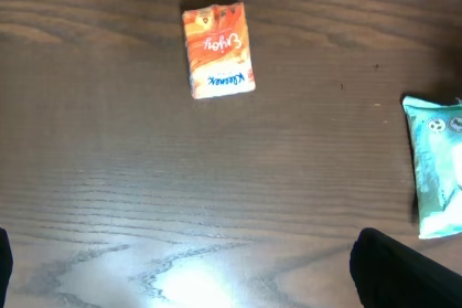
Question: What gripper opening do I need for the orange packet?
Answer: 5.0 cm

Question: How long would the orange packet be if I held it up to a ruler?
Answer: 7.5 cm

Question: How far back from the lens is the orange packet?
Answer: 29.5 cm

